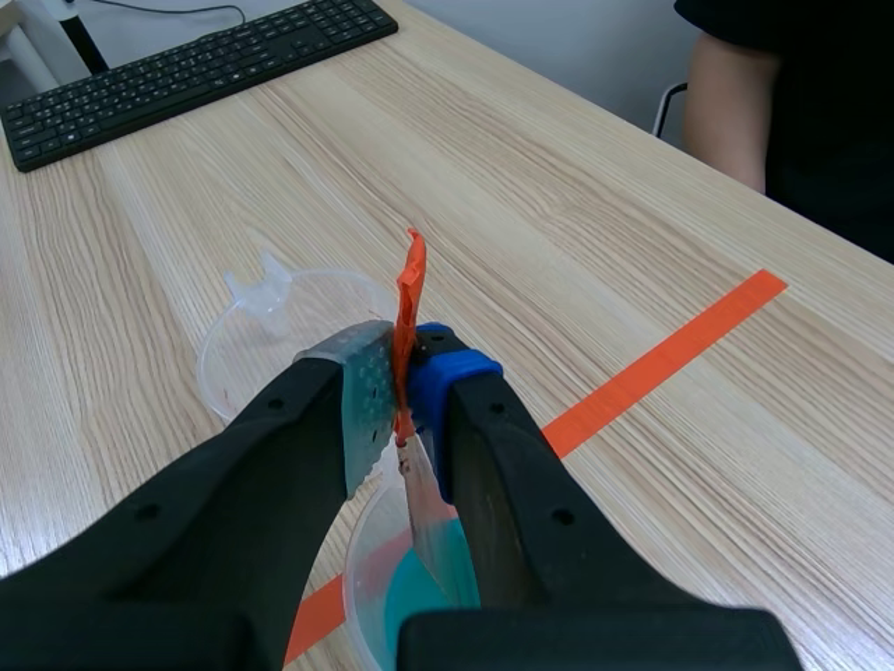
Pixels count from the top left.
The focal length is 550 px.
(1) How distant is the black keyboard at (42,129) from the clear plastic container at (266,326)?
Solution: 45.3 cm
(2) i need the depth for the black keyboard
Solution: 54.3 cm
